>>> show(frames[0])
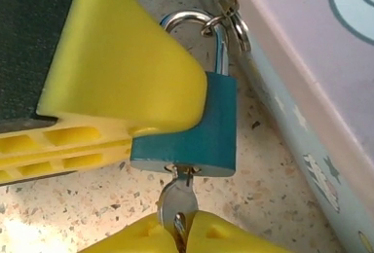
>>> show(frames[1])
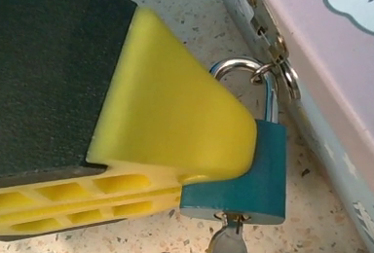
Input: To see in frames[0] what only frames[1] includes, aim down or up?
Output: up
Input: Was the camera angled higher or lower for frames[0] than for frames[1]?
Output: lower
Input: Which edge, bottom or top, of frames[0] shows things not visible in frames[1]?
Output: bottom
